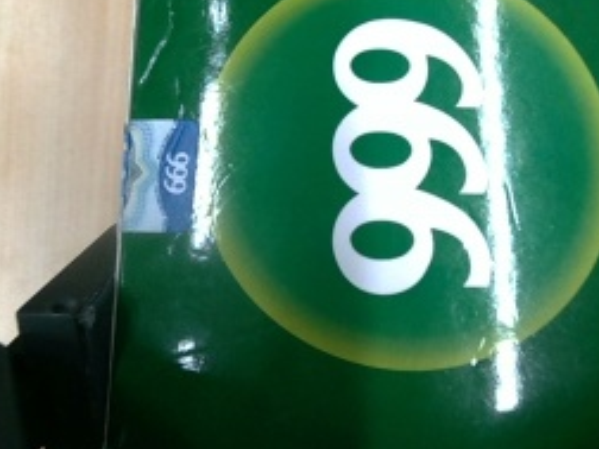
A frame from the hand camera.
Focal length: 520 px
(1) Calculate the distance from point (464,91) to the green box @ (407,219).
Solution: Approx. 20 mm.
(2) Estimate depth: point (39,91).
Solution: Approx. 318 mm.
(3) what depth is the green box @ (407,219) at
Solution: Approx. 71 mm.
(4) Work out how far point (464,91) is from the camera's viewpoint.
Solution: Approx. 72 mm.
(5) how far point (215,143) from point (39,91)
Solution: Approx. 292 mm.
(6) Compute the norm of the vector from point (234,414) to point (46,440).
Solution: Approx. 25 mm.
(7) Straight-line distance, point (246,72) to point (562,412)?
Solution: Approx. 64 mm.
